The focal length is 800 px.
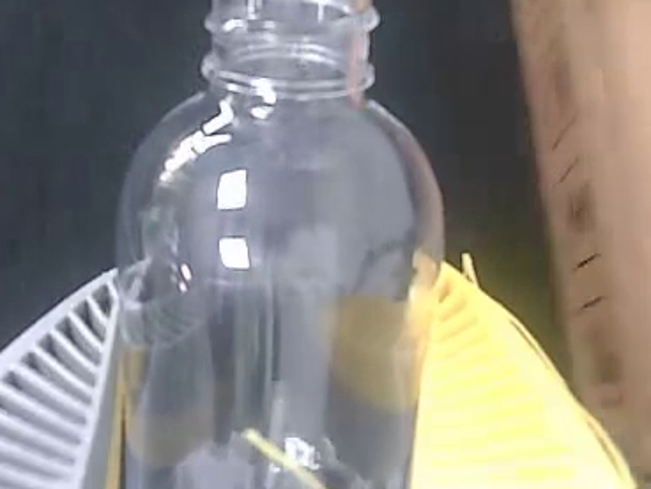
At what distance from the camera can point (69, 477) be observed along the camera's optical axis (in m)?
0.09

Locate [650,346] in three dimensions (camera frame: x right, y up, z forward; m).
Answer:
(0.063, -0.020, 0.165)

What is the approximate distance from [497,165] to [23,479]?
0.546ft

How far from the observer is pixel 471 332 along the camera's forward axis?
0.11m

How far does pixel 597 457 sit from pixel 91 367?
0.198 ft

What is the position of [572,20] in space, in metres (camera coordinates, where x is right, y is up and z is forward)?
(0.057, 0.052, 0.186)

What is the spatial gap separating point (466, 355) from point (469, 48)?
146 mm

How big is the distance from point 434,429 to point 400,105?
0.479 feet

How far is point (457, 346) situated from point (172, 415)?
0.126ft

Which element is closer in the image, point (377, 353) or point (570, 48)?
point (377, 353)

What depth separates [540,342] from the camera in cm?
21.4

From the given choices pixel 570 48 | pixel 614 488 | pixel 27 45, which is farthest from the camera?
pixel 27 45

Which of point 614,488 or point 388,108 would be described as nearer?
point 614,488

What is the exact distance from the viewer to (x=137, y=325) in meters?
0.11

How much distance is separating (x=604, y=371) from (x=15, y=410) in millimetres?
140

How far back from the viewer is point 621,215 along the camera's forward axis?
0.17 m

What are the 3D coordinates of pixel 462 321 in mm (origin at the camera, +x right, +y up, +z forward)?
(19, -10, 113)

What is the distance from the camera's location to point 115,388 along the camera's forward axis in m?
0.10

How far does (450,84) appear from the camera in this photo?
23.2 centimetres

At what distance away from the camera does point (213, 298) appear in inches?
3.88

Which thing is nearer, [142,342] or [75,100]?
[142,342]

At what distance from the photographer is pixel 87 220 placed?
22.8cm

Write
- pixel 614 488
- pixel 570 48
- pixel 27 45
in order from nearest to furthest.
1. pixel 614 488
2. pixel 570 48
3. pixel 27 45
